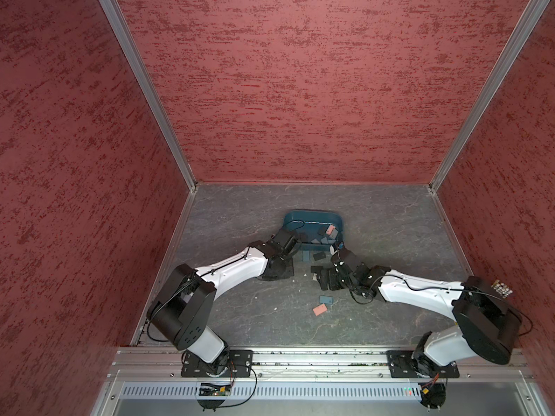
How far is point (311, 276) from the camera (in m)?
0.93
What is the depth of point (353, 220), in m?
1.11
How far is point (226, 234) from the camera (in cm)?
104.6
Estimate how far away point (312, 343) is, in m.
0.80
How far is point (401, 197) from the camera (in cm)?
119.1
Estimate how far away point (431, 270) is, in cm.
95.6
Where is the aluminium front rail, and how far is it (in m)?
(268, 363), 0.769 m
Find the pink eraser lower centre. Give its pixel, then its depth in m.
(321, 309), 0.854 m
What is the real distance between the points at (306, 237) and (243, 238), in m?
0.26
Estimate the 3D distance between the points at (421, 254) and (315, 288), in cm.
44.5
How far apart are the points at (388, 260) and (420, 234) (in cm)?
19.5
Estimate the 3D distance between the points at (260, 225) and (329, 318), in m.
0.46
